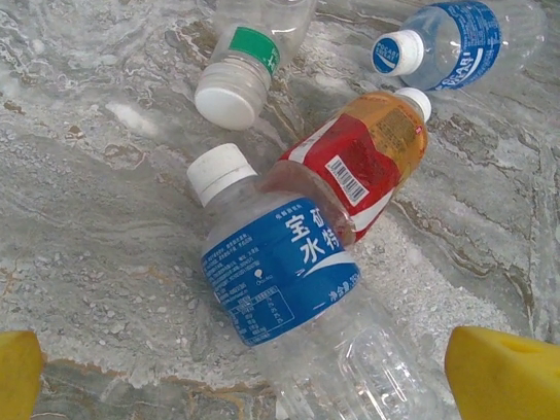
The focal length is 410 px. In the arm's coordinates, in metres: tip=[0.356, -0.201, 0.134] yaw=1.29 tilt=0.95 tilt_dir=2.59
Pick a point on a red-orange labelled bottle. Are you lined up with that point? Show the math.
Red-orange labelled bottle: at (359, 159)
Spot straight below the gripper: (157, 374)
Offset right in the image ~ 0.084 m
Offset up in the image ~ 0.100 m
Image right, in the arm's axes = (cos(yaw), sin(yaw)) = (cos(1.29), sin(1.29)) = (0.277, 0.961)
Image up, in the arm's axes = (-sin(yaw), cos(yaw)) = (-0.961, 0.277)
Move = offset right * image right + offset up * image up = 0.084 * (0.277, 0.961) + 0.100 * (-0.961, 0.277) = (-0.073, 0.108) m
Target = tip + move = (0.356, -0.201) + (-0.073, 0.108) = (0.283, -0.093) m
Length of the move = sqrt((-0.073)**2 + 0.108**2) = 0.130 m
Lined up (within 0.02 m)? 0.130 >= 0.02, so no
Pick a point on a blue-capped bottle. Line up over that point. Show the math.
Blue-capped bottle: at (447, 44)
Spot straight below the gripper: (157, 374)
Offset right in the image ~ 0.174 m
Offset up in the image ~ 0.213 m
Image right, in the arm's axes = (cos(yaw), sin(yaw)) = (cos(1.29), sin(1.29)) = (0.277, 0.961)
Image up, in the arm's axes = (-sin(yaw), cos(yaw)) = (-0.961, 0.277)
Move = offset right * image right + offset up * image up = 0.174 * (0.277, 0.961) + 0.213 * (-0.961, 0.277) = (-0.156, 0.226) m
Target = tip + move = (0.356, -0.201) + (-0.156, 0.226) = (0.200, 0.025) m
Length of the move = sqrt((-0.156)**2 + 0.226**2) = 0.275 m
Lined up before moving (within 0.02 m)? 0.275 >= 0.02, so no
